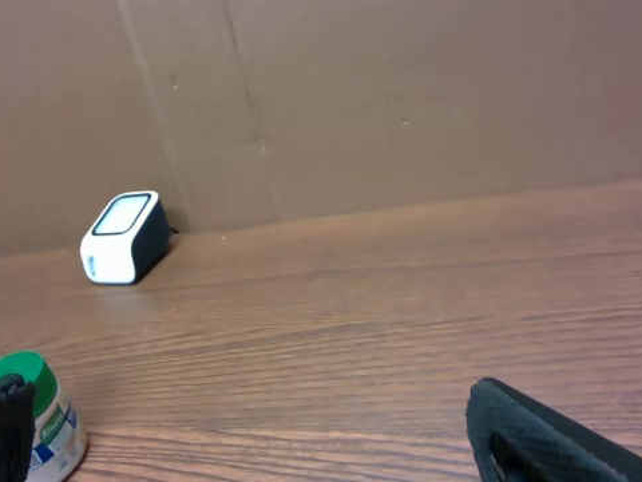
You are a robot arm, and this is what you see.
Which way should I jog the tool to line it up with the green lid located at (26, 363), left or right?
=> Left
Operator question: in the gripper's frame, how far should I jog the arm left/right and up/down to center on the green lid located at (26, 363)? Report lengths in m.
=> Left by 0.172 metres, down by 0.141 metres
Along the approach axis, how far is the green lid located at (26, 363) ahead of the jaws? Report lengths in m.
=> 0.175 metres
